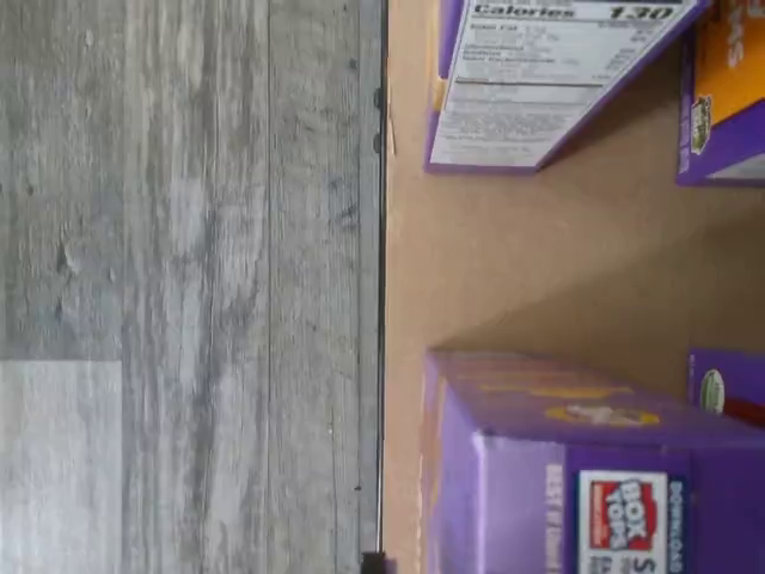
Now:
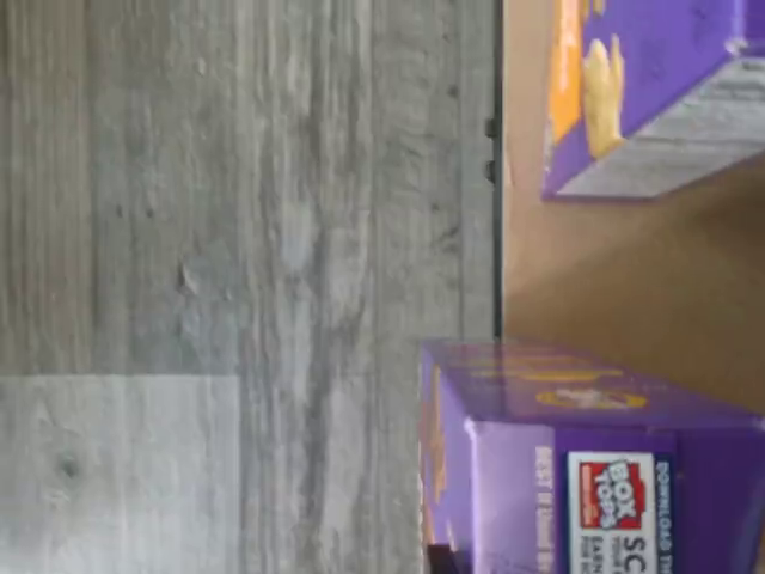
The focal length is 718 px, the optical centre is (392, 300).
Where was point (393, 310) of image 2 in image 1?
[288, 292]
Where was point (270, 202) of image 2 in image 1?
[159, 178]
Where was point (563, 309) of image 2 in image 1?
[446, 285]
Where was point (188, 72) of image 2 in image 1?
[74, 41]
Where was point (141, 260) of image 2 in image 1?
[21, 237]
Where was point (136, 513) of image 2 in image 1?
[13, 505]
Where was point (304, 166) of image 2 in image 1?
[194, 141]
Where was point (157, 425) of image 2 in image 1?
[35, 412]
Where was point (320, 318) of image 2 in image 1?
[211, 300]
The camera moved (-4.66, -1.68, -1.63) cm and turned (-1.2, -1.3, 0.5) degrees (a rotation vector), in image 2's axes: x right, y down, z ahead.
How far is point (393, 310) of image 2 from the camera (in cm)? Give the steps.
Same point in image 1: (288, 292)
Lens distortion: small
Corrected for the turn = (288, 292) rotated by (1.2, 1.3, -0.5) degrees = (304, 278)
Disparity in x = 304 − 393 = -89 px
Pixels from centre = 304 − 392 = -88 px
Depth = (focal length × move right − pixels from centre × move ahead) ÷ disparity = (718 × (-4.66) − (-88) × (-1.63)) ÷ (-89) = (-3345.88 − 143.44) ÷ (-89) = -3489.32 ÷ (-89) = 39.2 cm
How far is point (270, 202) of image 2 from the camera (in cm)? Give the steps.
Same point in image 1: (159, 178)
Lens distortion: small
Corrected for the turn = (159, 178) rotated by (1.2, 1.3, -0.5) degrees = (175, 165)
Disparity in x = 175 − 270 = -95 px
Pixels from centre = 175 − 392 = -217 px
Depth = (focal length × move right − pixels from centre × move ahead) ÷ disparity = (718 × (-4.66) − (-217) × (-1.63)) ÷ (-95) = (-3345.88 − 353.71) ÷ (-95) = -3699.59 ÷ (-95) = 38.9 cm
